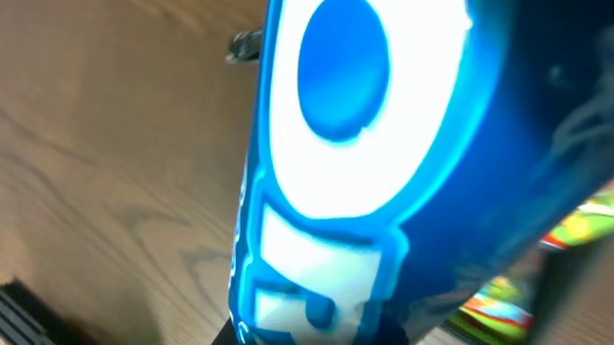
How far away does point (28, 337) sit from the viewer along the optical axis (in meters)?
0.456

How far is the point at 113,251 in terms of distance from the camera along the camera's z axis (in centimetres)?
42.8

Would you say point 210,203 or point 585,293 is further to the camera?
point 210,203

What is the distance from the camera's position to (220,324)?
1.236 feet

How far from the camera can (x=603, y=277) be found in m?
0.261

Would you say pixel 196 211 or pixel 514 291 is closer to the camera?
pixel 514 291

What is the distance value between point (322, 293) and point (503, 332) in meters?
0.223

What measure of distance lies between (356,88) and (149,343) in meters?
0.452

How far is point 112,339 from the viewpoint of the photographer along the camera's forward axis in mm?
432

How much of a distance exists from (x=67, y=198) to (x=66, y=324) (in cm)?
15.7

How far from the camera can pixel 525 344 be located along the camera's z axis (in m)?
0.217

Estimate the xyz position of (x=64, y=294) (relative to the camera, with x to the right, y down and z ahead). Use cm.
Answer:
(-29.8, 15.1, 46.0)

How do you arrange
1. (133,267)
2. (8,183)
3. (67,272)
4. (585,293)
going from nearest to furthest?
(585,293)
(133,267)
(67,272)
(8,183)

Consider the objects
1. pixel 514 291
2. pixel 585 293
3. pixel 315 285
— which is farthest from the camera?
pixel 585 293

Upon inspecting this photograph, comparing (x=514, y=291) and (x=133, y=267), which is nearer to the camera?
(x=514, y=291)

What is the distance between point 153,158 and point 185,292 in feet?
0.475

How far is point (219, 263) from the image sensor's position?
1.233ft

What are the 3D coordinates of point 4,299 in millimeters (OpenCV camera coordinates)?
(-387, 162, 476)

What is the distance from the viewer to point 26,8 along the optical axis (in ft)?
1.557

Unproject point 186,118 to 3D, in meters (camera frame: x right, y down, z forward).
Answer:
(-0.122, -0.055, 0.387)

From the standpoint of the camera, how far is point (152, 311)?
1.343ft

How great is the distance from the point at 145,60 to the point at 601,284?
448mm

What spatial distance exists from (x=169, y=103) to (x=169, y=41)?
62mm
